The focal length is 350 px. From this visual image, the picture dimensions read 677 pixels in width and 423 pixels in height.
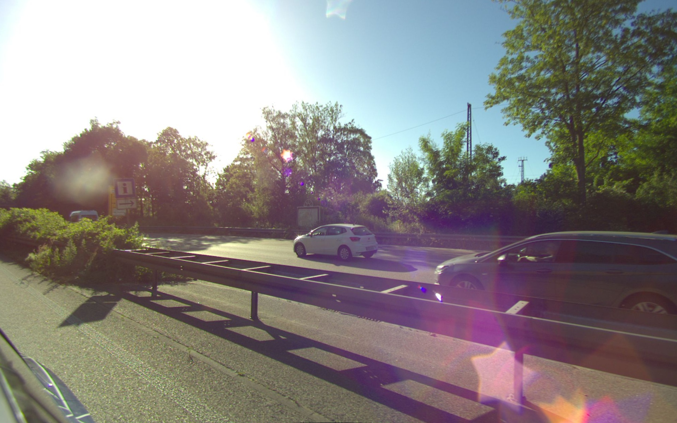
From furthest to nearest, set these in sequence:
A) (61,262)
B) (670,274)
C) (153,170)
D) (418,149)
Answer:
(153,170) → (418,149) → (61,262) → (670,274)

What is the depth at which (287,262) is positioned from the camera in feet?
46.1

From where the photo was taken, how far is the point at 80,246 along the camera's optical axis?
411 inches

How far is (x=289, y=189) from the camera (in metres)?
33.9

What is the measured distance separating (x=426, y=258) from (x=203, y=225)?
1218 inches

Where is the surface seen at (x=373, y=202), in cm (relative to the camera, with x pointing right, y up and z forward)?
(311, 55, 2710)

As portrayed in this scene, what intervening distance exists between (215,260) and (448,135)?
14.4m

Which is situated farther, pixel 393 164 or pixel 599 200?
pixel 393 164

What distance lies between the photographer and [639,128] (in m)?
15.5

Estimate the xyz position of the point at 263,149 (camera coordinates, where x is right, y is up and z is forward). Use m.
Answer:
(-6.62, 5.55, 33.34)

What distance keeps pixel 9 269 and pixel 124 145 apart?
5632 centimetres

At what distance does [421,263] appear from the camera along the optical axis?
13083 millimetres

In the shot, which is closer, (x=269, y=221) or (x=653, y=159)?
(x=653, y=159)

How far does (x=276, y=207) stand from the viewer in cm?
3322

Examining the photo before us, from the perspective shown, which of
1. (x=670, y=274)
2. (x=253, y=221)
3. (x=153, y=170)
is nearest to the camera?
(x=670, y=274)

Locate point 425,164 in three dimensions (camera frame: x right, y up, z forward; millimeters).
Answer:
(6430, 3088, 24552)

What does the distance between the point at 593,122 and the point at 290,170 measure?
23244mm

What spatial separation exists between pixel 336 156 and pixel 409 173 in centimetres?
2350

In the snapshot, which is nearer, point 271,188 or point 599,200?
point 599,200

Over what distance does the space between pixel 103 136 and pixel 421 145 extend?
55427 mm

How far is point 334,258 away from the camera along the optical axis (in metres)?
14.4

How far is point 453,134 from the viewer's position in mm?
20625

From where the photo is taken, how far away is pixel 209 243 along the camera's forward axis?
2456 centimetres
